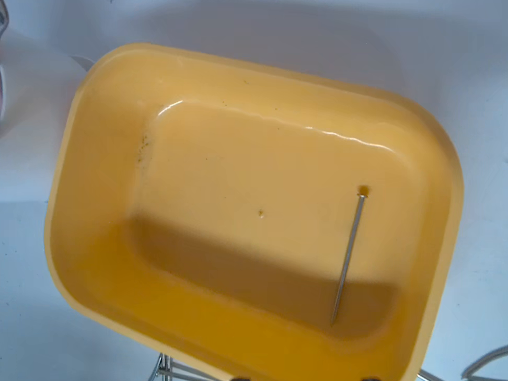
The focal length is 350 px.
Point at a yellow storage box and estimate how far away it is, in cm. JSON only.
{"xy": [59, 210], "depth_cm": 22.4}
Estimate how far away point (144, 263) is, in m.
0.276
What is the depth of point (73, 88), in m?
0.239
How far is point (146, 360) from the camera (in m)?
0.283
